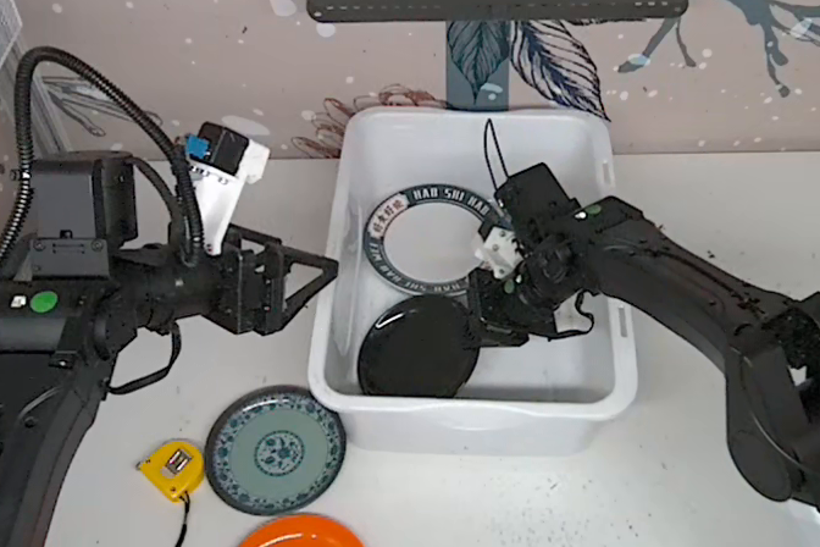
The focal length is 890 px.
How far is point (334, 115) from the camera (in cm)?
122.2
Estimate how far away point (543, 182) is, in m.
0.867
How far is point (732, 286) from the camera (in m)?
0.673
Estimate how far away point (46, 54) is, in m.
0.600
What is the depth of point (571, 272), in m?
0.785
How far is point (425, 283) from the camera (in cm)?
106.8
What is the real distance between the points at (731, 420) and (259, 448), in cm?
53.0
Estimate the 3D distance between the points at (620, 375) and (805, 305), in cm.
25.1
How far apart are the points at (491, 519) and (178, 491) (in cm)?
32.4
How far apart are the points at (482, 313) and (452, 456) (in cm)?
16.6
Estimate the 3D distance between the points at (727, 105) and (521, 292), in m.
0.509
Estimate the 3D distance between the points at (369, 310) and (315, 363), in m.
0.210
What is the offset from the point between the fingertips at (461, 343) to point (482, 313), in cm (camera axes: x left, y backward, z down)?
-1.9, 10.3, -4.3
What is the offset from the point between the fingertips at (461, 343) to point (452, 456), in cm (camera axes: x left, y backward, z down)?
1.2, 5.5, 11.3
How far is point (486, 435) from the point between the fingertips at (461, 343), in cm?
12.8
